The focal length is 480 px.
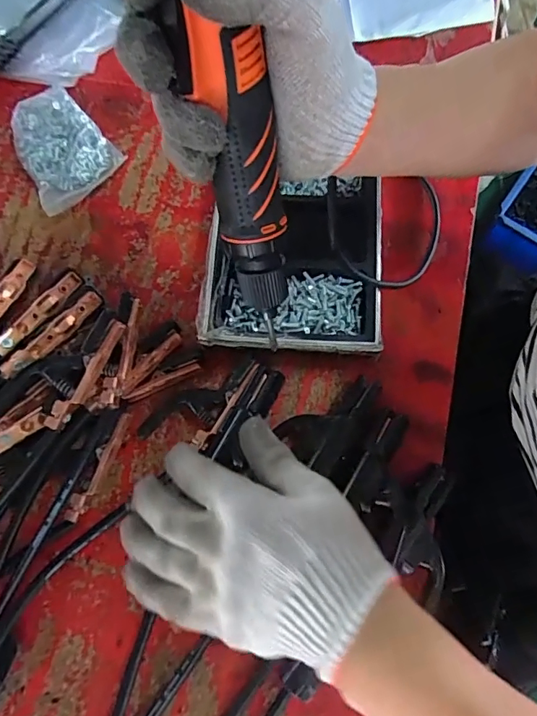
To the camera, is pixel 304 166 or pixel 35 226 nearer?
pixel 304 166

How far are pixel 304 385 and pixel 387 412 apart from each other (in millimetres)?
76

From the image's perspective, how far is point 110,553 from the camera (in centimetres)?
41.1

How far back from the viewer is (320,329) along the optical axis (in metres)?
0.421

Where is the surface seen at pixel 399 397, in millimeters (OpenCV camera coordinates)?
(117, 33, 419)

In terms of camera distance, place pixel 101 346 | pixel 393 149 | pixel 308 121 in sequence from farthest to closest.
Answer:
1. pixel 101 346
2. pixel 393 149
3. pixel 308 121

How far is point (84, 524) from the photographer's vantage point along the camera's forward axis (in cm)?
41.2

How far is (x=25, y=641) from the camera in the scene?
15.77 inches

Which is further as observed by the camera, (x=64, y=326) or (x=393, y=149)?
(x=64, y=326)

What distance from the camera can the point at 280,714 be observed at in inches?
14.57

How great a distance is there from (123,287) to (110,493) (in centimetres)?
19.1

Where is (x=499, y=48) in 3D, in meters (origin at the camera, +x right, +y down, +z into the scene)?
(0.171, -0.229, 0.334)

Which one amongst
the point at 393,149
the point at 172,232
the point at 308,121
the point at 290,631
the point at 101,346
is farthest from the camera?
the point at 172,232

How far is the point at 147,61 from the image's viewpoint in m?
0.201

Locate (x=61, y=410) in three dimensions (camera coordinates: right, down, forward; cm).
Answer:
(-15.7, 3.9, 38.0)

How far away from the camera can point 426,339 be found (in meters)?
0.435

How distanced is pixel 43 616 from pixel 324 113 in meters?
0.425

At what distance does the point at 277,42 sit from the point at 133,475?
34.4 cm

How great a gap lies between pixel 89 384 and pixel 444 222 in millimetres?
360

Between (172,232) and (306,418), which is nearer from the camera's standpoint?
(306,418)

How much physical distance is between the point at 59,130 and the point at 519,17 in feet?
2.713

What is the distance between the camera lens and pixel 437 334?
436mm

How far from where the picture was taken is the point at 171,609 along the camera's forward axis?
307 millimetres
